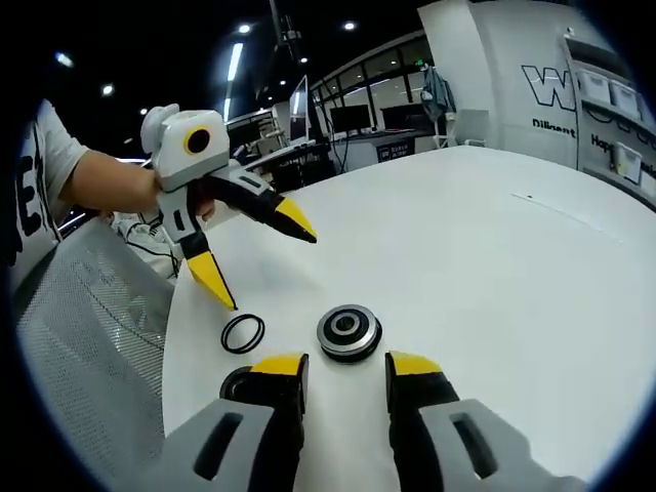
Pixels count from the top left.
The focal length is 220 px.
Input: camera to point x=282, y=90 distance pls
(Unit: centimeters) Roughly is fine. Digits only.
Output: 364
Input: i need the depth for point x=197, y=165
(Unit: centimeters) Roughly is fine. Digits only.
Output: 16
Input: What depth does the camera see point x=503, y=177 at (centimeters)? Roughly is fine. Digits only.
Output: 38
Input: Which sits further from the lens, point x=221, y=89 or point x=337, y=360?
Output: point x=221, y=89
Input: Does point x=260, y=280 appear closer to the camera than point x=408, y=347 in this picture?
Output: No
